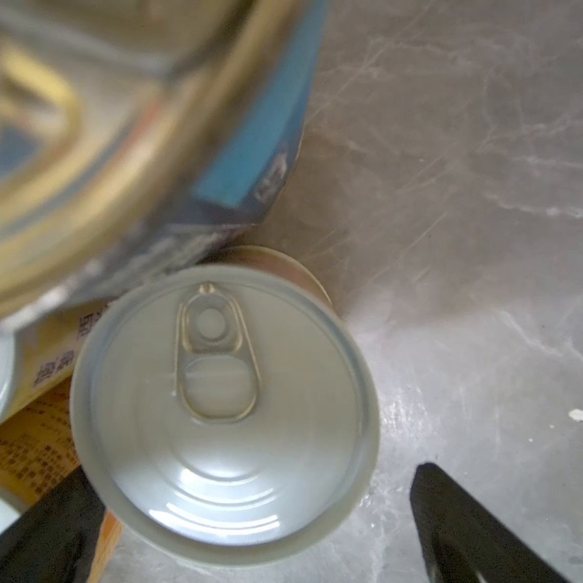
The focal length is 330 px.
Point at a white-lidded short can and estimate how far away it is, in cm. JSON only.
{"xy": [224, 403], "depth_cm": 8.4}
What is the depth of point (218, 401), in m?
0.08
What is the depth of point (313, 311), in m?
0.08
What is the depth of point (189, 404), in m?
0.08
